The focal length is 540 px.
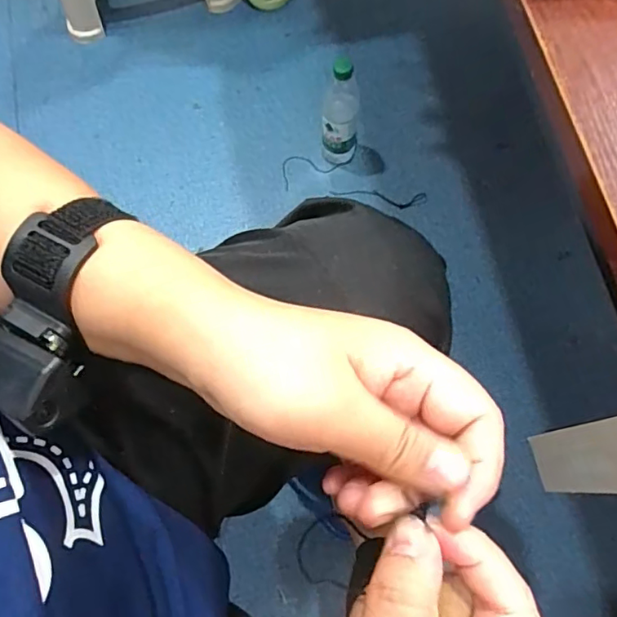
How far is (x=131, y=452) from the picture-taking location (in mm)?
314

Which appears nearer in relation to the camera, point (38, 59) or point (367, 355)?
point (367, 355)

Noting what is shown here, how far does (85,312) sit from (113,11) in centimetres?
122.8

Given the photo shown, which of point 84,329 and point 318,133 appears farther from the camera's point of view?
point 318,133

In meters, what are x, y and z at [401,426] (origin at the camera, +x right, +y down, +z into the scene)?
(0.032, 0.041, 0.185)

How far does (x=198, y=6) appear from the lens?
1.229 meters

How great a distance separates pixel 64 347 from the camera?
0.753 feet

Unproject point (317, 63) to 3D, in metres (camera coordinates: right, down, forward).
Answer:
(0.016, -0.507, 1.151)

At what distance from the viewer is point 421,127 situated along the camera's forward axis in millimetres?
1142

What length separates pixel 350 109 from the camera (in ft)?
3.211

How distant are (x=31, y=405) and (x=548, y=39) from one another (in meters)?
0.296

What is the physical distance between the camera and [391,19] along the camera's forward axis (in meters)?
1.214

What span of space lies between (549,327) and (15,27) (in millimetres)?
1320

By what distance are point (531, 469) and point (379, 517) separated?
821 millimetres

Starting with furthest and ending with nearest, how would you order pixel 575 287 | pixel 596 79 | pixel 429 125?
pixel 429 125 > pixel 575 287 > pixel 596 79

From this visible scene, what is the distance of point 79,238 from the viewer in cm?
22.3

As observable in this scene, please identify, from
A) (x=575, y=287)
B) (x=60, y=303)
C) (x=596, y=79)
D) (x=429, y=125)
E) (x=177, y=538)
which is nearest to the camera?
(x=60, y=303)

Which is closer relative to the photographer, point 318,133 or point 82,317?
point 82,317

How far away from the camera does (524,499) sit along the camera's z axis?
91.1 centimetres

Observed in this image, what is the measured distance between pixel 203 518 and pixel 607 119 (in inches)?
13.15

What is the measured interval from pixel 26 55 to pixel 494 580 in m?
1.460

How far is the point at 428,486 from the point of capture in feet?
0.597

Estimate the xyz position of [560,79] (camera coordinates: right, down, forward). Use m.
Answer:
(0.120, -0.110, 0.275)
